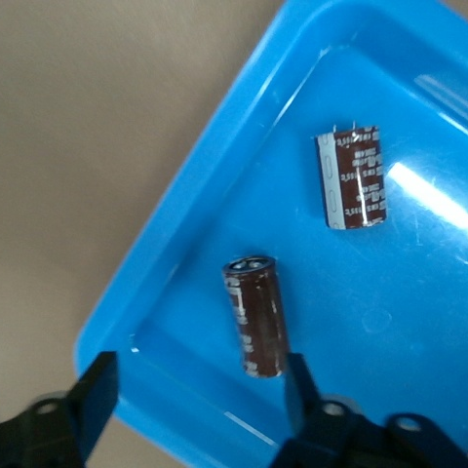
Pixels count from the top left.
**Straight-line distance, gripper fingertips to the tray at (455, 323)?
A) 9.4 centimeters
B) 14.8 centimeters
C) 6.0 centimeters**
B

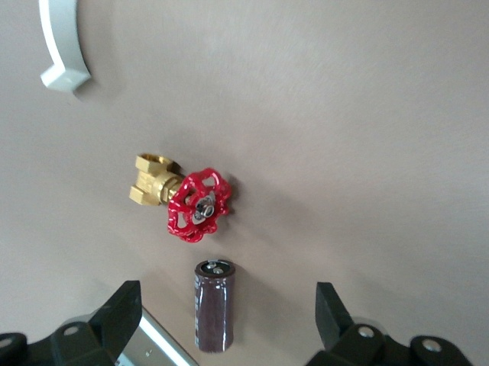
**Straight-line distance, gripper fingertips to the electrolytic capacitor?
A) 11.9 centimeters
B) 23.7 centimeters
C) 6.0 centimeters
D) 3.0 centimeters**
C

